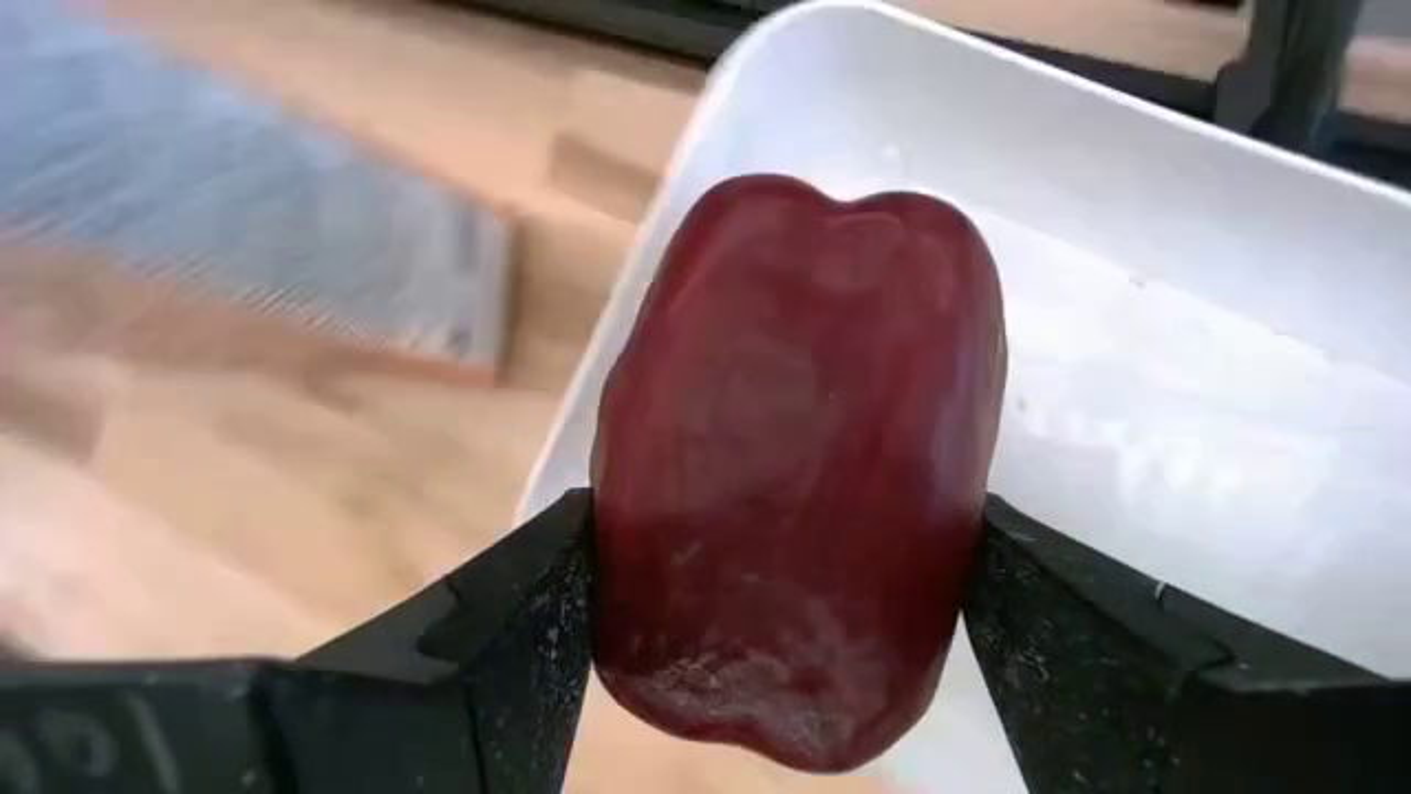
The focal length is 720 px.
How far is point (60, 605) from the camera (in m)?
0.334
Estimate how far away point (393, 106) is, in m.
0.266
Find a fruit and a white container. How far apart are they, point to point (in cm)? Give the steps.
Fruit: at (805, 389), depth ~ 8.7 cm
White container: at (1231, 417), depth ~ 16.9 cm
Offset across the image ~ 11.3 cm
Depth offset = 16.9 - 8.7 = 8.2 cm
Distance = sqrt(offset across the image**2 + depth offset**2) = sqrt(11.3**2 + 8.2**2) = 14.0 cm
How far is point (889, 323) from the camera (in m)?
0.087
